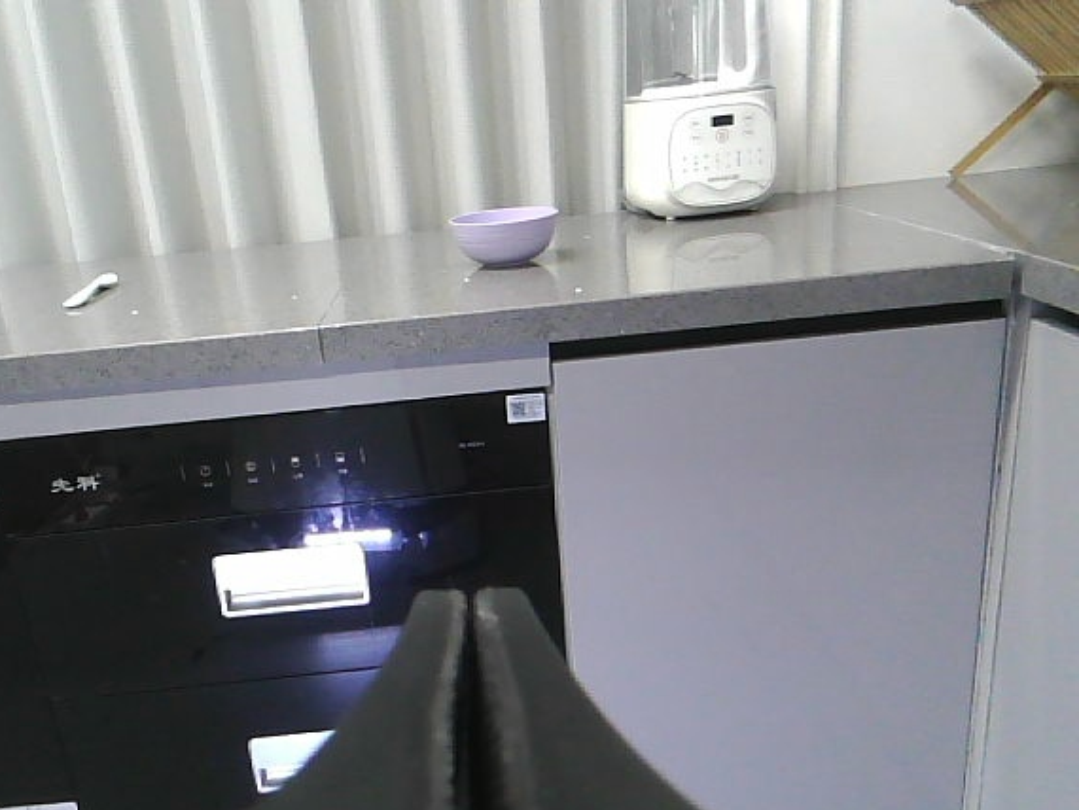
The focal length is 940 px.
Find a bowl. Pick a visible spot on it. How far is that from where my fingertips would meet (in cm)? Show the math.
Where the fingertips would meet: pixel (474, 660), depth ~ 12.0 cm
Bowl: pixel (500, 237), depth ~ 110.3 cm
Forward = object depth - fingertip depth = 110.3 - 12.0 = 98.3 cm
Right of the fingertips ~ 3.2 cm
Down from the fingertips ~ -25.0 cm
Total distance = sqrt(forward**2 + right**2 + down**2) = sqrt(98.3**2 + 3.2**2 + (-25.0)**2) = 101.5 cm
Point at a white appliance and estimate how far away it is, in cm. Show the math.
Location: (697, 70)
Opposite edges: (625, 108), (775, 108)
Span in pixels = 775 - 625 = 150 px
True span ~ 20.6 cm
Depth = focal length * true span / span in pixels = 940 * 20.6 / 150 = 129.1 cm
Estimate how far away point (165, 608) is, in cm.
105.7
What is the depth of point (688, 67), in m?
1.385
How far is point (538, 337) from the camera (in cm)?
94.2
